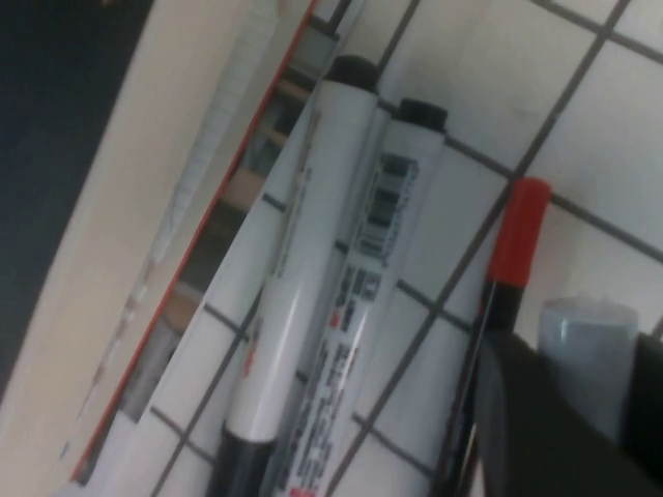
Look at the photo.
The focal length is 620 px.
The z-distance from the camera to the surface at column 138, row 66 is 14 centimetres.
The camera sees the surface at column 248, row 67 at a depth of 18 centimetres.
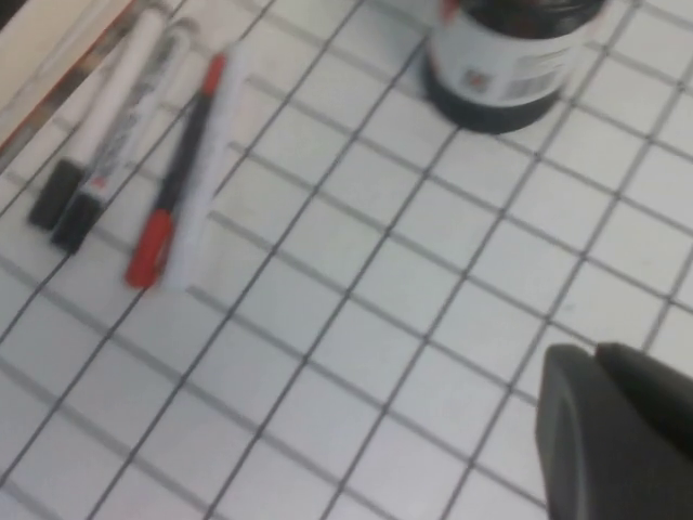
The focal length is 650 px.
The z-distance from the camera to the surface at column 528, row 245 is 35 centimetres.
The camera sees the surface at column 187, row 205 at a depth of 36 centimetres.
